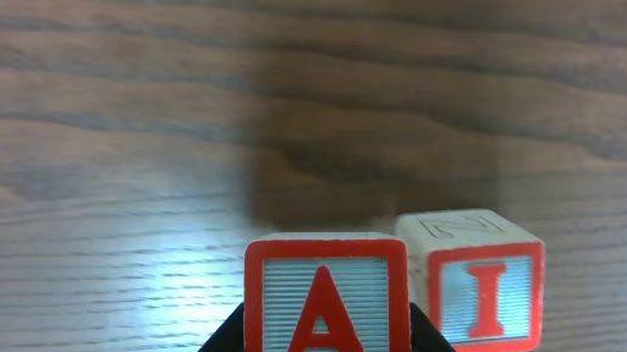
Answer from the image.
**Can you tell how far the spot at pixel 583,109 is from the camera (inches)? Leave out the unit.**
5

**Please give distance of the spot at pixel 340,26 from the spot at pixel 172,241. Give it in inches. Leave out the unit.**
3

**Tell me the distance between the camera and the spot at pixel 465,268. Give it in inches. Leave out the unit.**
4

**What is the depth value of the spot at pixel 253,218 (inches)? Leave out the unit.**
5

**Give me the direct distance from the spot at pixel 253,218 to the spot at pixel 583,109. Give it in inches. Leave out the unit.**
4

